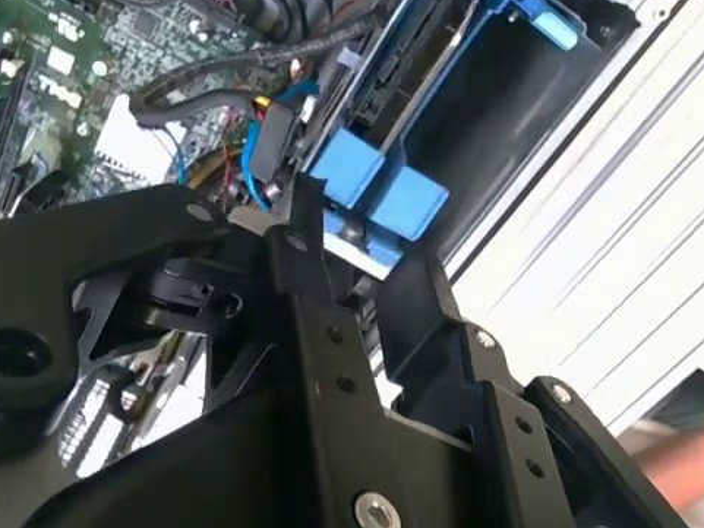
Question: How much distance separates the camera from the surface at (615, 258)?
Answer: About 41.0 cm

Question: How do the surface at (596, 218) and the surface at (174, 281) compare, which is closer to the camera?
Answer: The surface at (174, 281)

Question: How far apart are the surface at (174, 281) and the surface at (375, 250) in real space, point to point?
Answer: About 14.0 cm

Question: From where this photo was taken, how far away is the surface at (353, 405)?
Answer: About 7.8 cm

